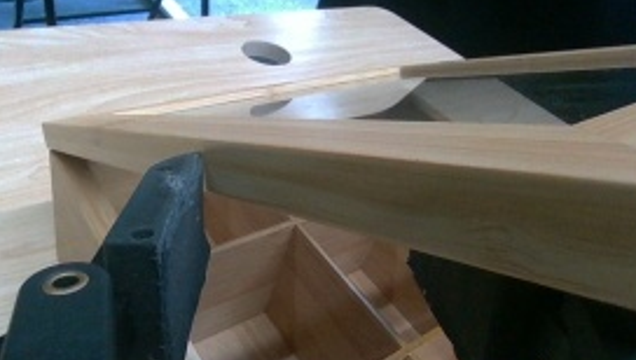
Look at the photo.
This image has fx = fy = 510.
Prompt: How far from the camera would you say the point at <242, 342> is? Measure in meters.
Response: It's roughly 0.244 meters from the lens.

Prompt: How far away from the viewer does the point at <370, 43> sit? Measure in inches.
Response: 23.0 inches from the camera.

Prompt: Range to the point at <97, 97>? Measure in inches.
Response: Somewhere near 14.6 inches.

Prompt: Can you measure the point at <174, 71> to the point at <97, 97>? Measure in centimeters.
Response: About 7.8 centimeters.

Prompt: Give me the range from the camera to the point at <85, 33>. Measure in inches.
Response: Close to 17.2 inches.

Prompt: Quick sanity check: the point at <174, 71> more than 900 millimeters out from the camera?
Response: no

